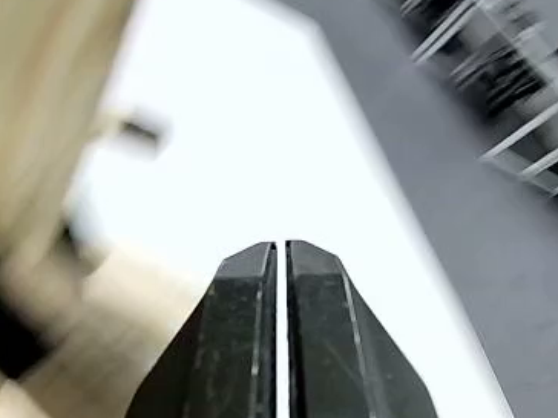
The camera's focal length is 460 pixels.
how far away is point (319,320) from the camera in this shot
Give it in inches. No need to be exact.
~3 inches
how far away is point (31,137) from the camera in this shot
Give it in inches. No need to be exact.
~3 inches
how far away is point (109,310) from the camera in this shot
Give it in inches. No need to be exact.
~8 inches
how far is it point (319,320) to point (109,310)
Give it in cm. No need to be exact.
~17 centimetres
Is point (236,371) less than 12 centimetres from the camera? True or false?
true
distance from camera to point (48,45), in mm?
~64 millimetres
